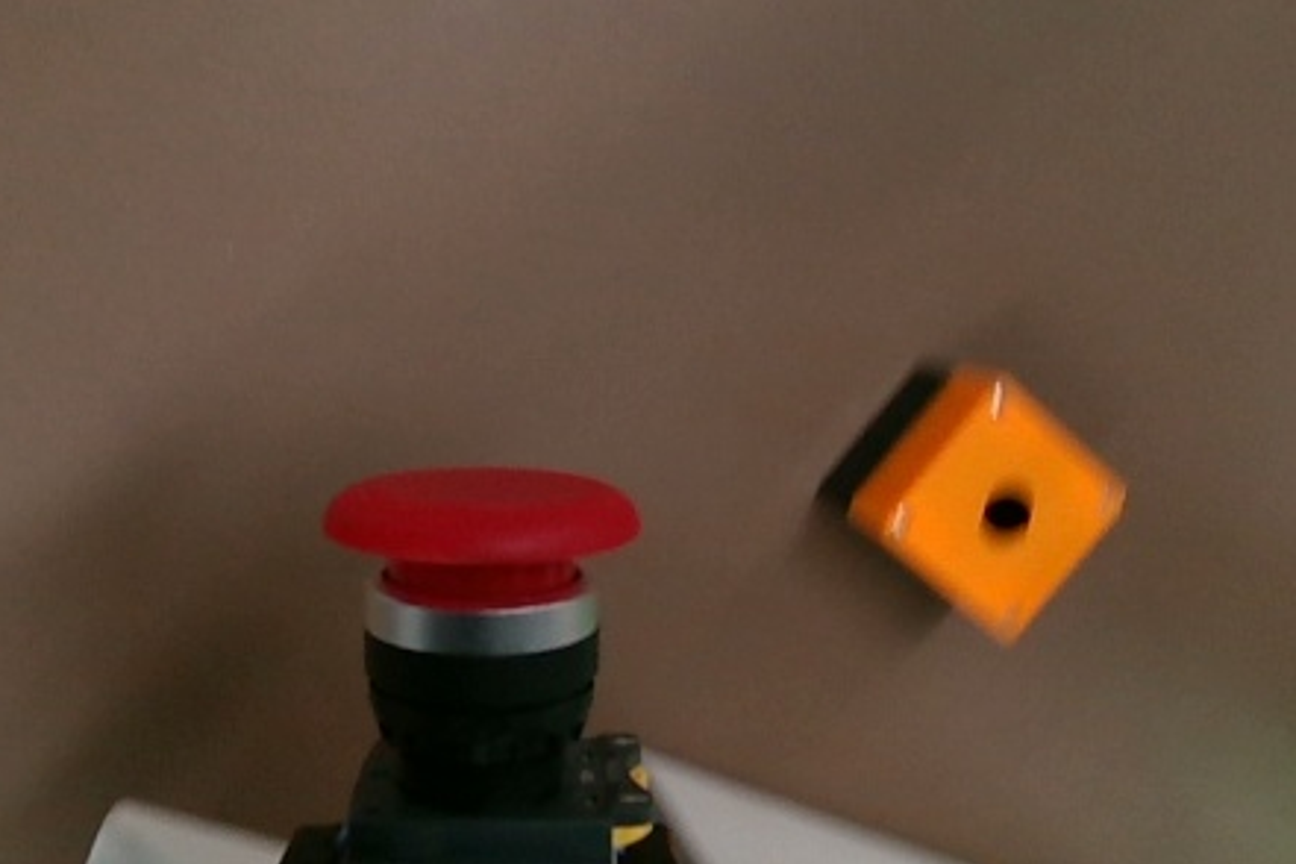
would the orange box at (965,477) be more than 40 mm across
yes
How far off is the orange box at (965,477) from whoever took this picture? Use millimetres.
430 mm
